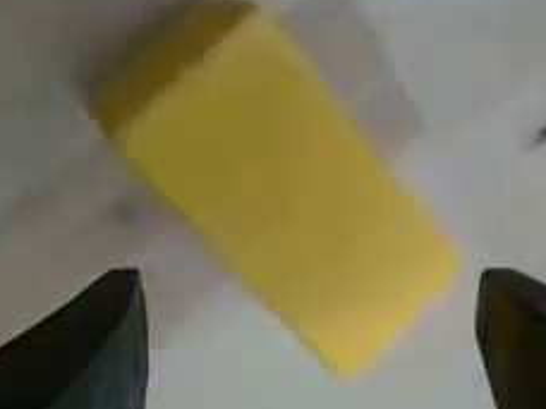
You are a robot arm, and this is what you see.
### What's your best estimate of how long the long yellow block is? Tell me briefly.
Roughly 0.065 metres at its longest.

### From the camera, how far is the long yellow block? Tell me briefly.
0.116 metres.

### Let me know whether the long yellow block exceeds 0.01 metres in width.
yes

